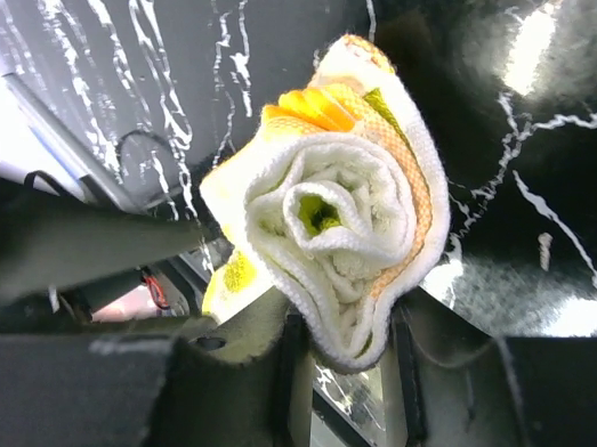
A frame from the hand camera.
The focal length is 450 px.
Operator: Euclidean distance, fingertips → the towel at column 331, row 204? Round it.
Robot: The separation between the fingertips and the towel measures 0.05 m.
